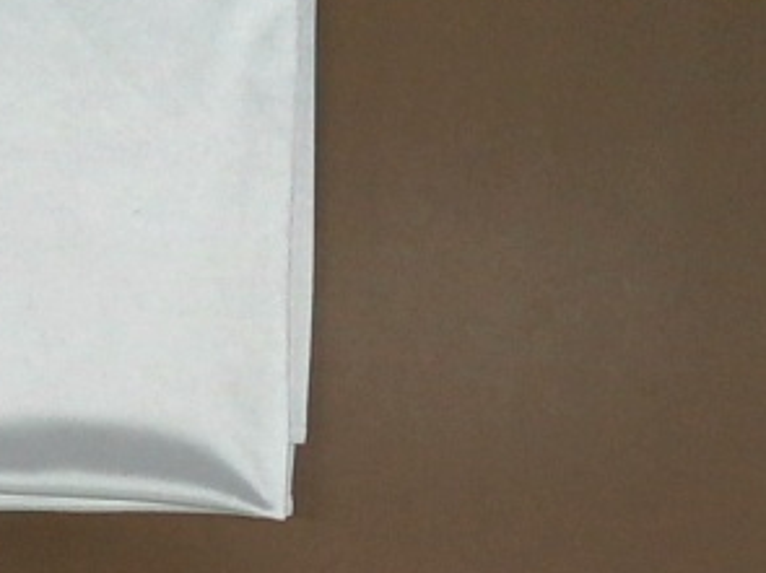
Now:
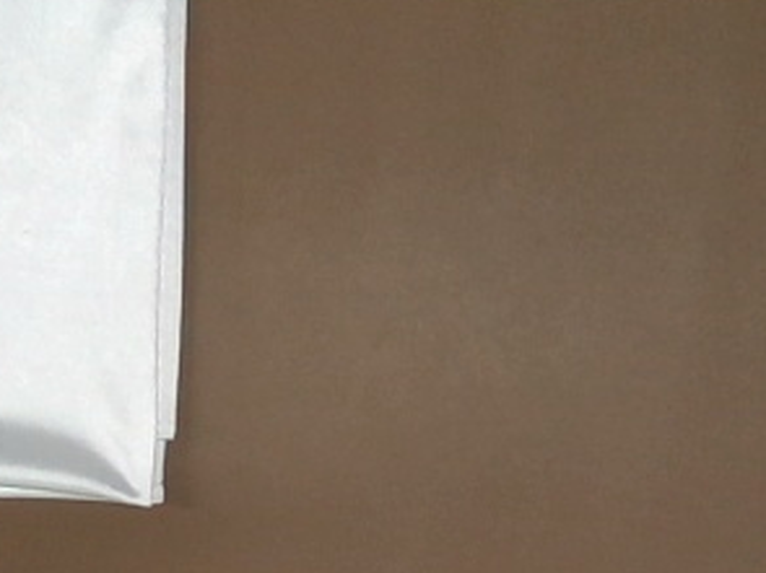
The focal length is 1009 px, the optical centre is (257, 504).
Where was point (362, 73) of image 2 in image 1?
[512, 31]
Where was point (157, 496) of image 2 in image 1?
[288, 507]
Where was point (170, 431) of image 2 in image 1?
[300, 435]
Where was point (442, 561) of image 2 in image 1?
out of view
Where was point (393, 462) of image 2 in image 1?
[546, 465]
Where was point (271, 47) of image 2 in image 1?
[411, 2]
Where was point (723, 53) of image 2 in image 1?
out of view
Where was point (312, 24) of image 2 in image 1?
out of view
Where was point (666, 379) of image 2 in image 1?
out of view
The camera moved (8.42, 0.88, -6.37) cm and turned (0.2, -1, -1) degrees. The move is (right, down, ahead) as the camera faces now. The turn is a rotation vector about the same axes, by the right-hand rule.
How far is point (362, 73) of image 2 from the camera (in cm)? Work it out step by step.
Same point in image 1: (512, 31)
Lens distortion: small
With the camera's turn undone = (512, 31) rotated by (-0.2, 1, 1) degrees = (539, 38)
Parallax in x = 539 - 362 = 177 px
Pixels from centre = 539 - 257 = 282 px
Depth = (focal length · move right - pixels from centre · move ahead) / parallax = (1009 · 8.42 - 282 · (-6.37)) / 177 = (8495.78 - (-1796.34)) / 177 = 10292.12 / 177 = 58.1 cm
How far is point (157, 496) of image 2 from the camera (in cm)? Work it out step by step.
Same point in image 1: (288, 507)
Lens distortion: small
With the camera's turn undone = (288, 507) rotated by (-0.2, 1, 1) degrees = (306, 511)
Parallax in x = 306 - 157 = 149 px
Pixels from centre = 306 - 257 = 49 px
Depth = (focal length · move right - pixels from centre · move ahead) / parallax = (1009 · 8.42 - 49 · (-6.37)) / 149 = (8495.78 - (-312.13)) / 149 = 8807.91 / 149 = 59.1 cm
